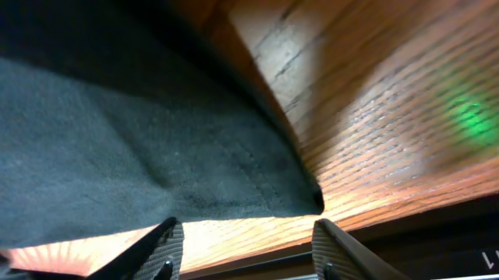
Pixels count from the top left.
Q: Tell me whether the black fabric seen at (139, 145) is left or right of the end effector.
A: left
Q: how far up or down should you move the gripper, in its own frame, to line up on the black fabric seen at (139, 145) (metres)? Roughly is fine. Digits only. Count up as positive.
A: +0.04
